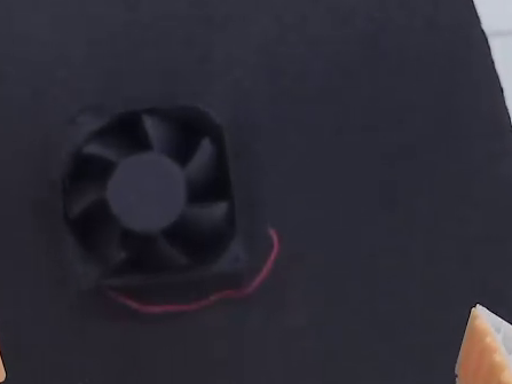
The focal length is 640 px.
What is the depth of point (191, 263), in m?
0.327
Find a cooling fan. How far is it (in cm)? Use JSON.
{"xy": [151, 198], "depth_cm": 32.9}
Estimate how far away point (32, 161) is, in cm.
36.3
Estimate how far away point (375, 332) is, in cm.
34.5
